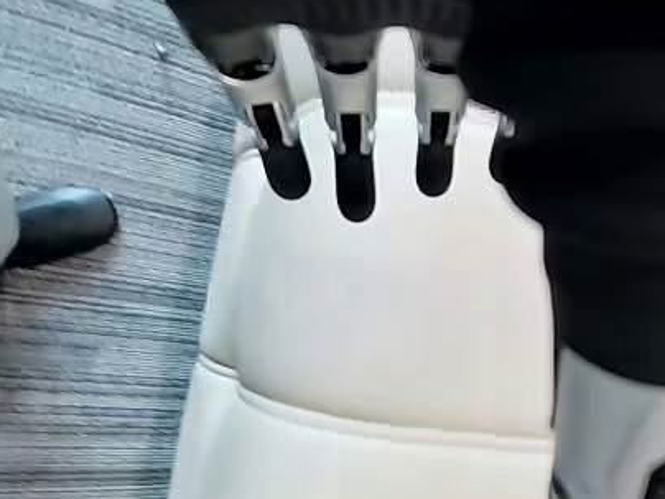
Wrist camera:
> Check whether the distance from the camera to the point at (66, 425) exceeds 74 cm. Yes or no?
no
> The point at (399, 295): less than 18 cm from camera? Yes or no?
no
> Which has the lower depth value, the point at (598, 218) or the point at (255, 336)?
the point at (598, 218)
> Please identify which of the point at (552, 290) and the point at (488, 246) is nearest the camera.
the point at (552, 290)
